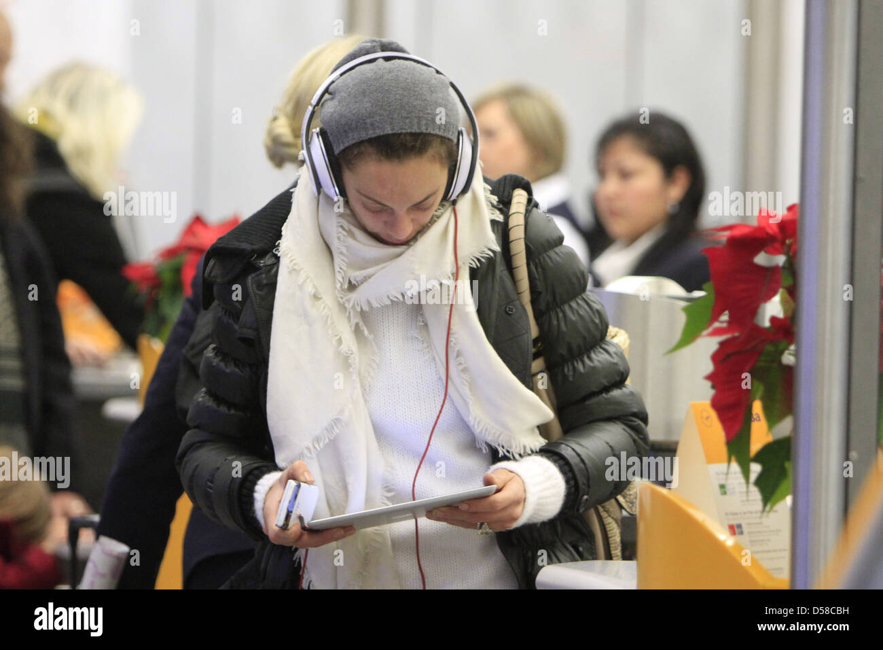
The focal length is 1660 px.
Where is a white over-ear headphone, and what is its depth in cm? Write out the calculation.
Pixel: (325, 151)
Edge pixels: (300, 137), (477, 141)
Size in the image = sqrt((477 - 300)^2 + (141 - 137)^2) = 177 px
Real size: about 22.6 cm
Distance from the camera = focal length * real size / size in the image = 1660 * 22.6 / 177 = 212.0 cm
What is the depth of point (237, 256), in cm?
218.8
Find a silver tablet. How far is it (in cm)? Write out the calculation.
Pixel: (399, 510)
Edge pixels: (308, 529), (496, 489)
Size in the image = sqrt((496 - 308)^2 + (529 - 489)^2) = 192 px
Real size: about 22.7 cm
Distance from the camera = focal length * real size / size in the image = 1660 * 22.7 / 192 = 196.3 cm
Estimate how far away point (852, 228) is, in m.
1.636
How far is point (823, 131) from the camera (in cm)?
163.1
